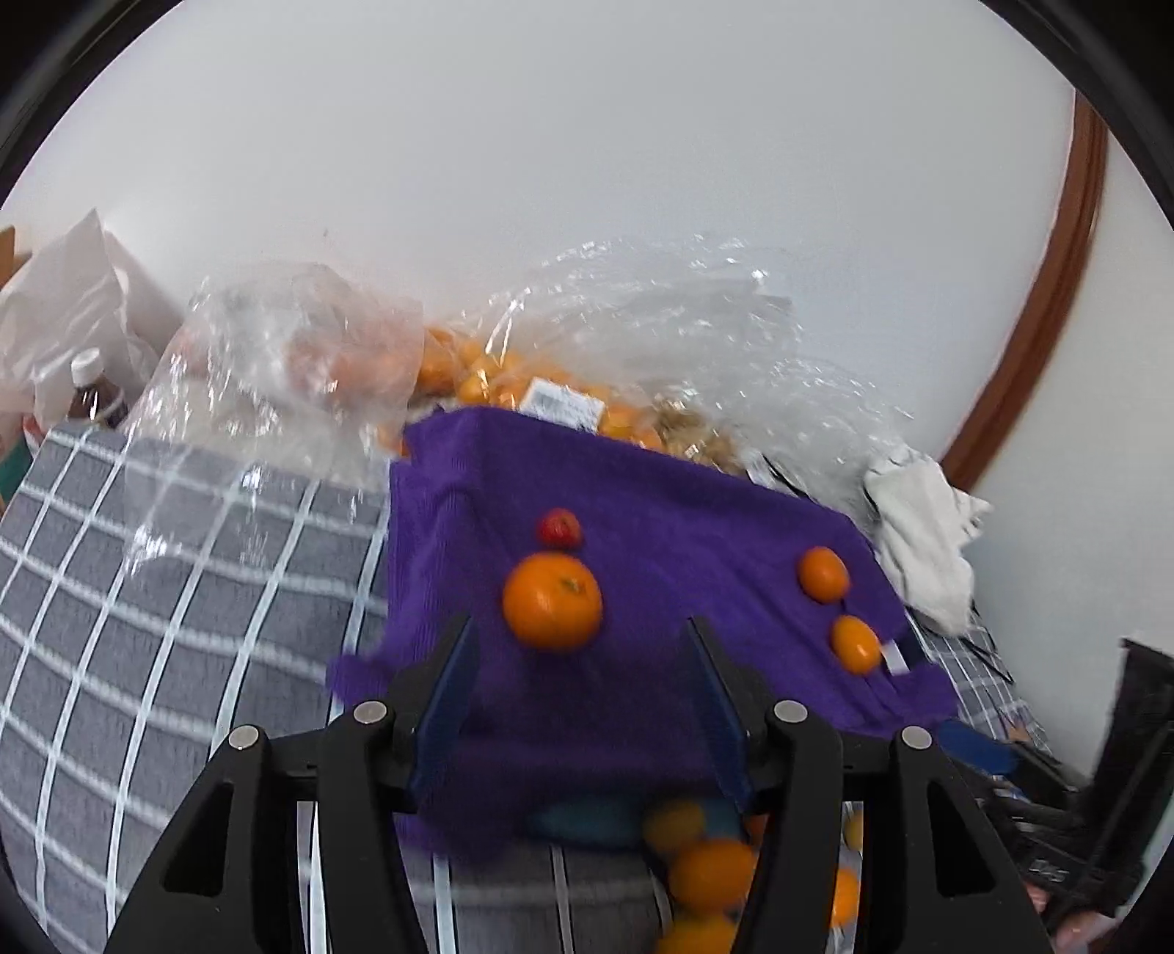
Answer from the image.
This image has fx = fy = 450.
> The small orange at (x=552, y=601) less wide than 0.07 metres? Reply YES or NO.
YES.
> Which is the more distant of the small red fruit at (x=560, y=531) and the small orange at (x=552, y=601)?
The small red fruit.
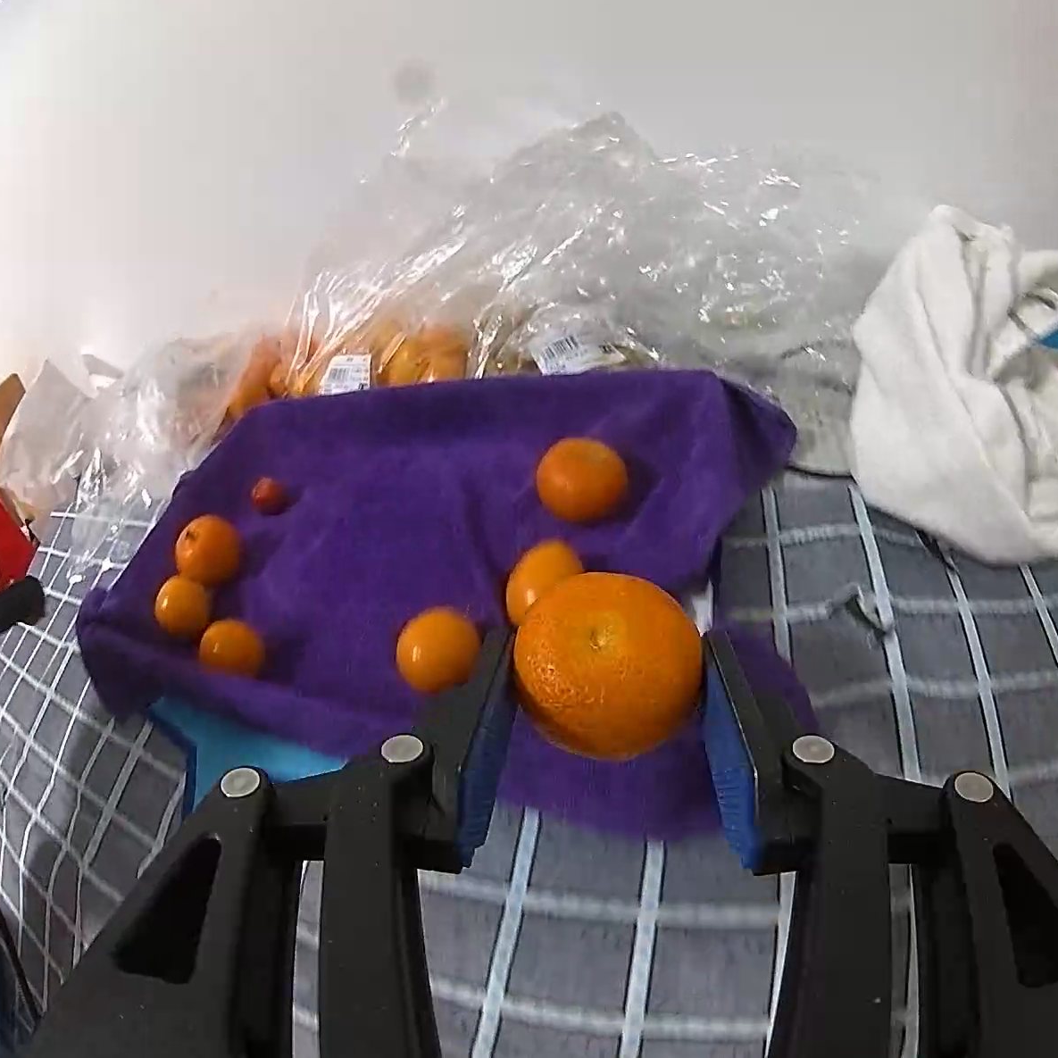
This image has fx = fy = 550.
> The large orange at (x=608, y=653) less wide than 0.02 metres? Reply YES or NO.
NO.
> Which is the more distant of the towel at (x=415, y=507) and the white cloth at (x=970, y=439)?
The towel.
